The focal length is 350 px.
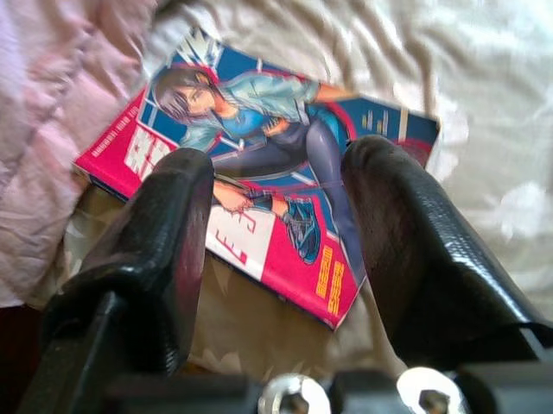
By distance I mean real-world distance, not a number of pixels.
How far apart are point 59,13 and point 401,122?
0.894 ft

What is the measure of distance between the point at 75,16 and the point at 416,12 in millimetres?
286

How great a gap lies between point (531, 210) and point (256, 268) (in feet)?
0.600

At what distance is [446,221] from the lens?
0.060 metres

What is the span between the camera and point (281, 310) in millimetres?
215

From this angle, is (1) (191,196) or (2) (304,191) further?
(2) (304,191)

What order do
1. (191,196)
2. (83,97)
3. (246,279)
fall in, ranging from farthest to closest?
(83,97)
(246,279)
(191,196)

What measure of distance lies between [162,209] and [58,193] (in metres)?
0.220

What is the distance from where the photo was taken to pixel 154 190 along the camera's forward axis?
0.219 ft

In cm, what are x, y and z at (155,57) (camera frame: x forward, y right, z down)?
(29.7, -10.2, -12.7)

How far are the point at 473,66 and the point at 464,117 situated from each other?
0.175 feet

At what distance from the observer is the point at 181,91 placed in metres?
0.269

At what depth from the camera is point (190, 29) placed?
0.316 metres

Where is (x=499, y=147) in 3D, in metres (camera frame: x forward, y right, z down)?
(0.243, 0.162, -0.040)

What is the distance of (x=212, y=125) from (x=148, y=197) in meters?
0.201

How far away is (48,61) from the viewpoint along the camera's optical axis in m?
0.261

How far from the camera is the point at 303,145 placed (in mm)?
246

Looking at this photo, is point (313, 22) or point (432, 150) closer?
point (432, 150)

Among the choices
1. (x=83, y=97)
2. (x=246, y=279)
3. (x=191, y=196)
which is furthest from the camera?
(x=83, y=97)

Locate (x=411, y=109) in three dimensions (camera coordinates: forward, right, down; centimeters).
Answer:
(26.2, 10.6, -7.2)

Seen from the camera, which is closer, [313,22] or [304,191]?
[304,191]

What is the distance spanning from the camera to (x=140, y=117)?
0.855ft

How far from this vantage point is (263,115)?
258 millimetres
